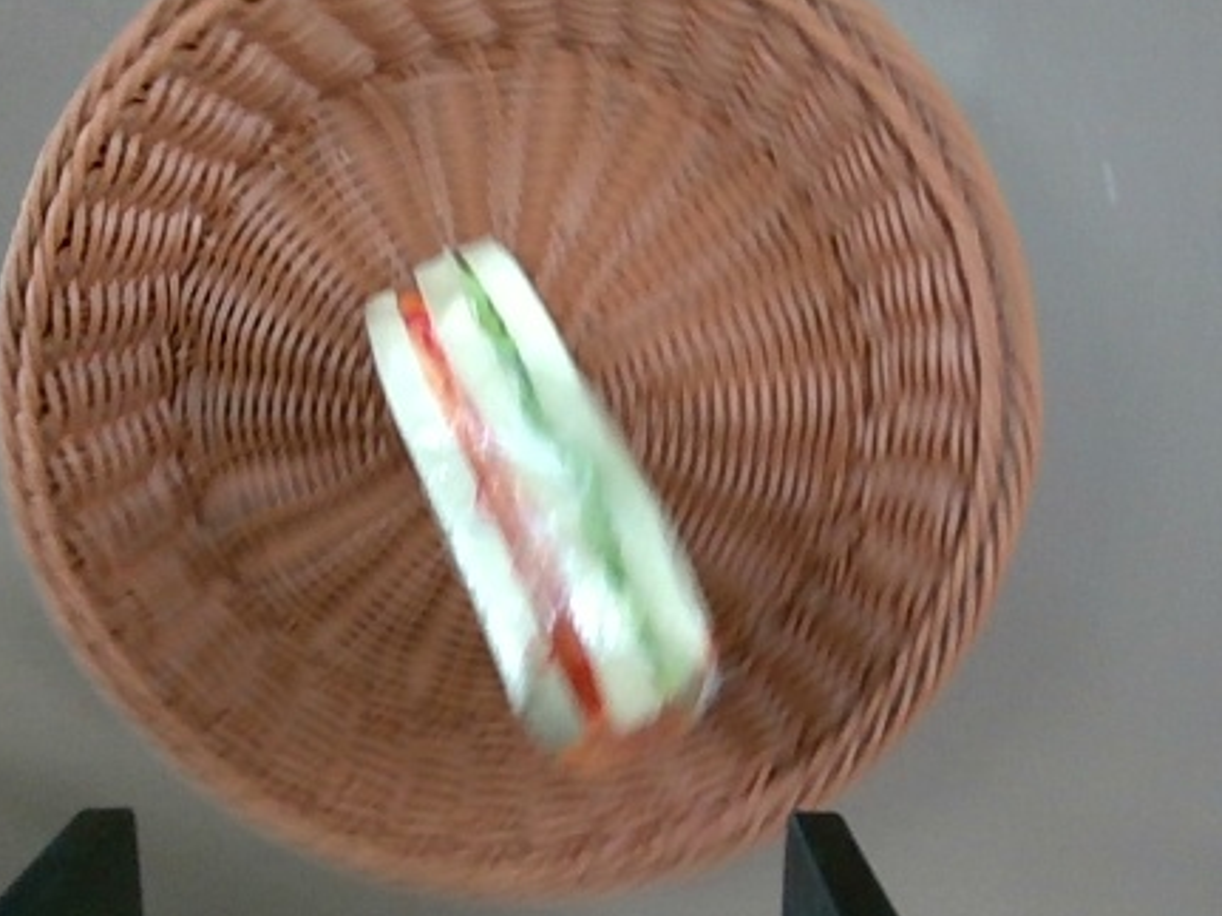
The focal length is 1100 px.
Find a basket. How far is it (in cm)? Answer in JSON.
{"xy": [579, 66], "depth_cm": 32.4}
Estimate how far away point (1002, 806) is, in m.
0.388
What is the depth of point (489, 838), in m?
0.349
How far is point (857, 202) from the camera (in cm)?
31.4
